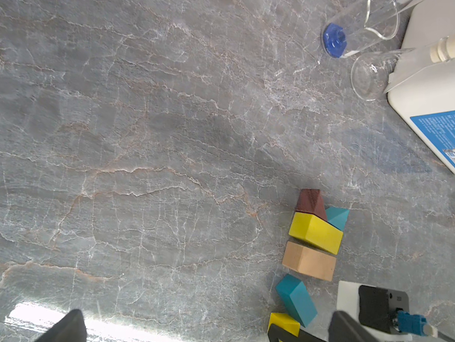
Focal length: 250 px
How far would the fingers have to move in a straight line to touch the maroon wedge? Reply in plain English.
The distance separating the maroon wedge from the fingertips is 0.26 metres.
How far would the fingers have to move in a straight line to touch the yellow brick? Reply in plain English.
The distance separating the yellow brick from the fingertips is 0.25 metres.
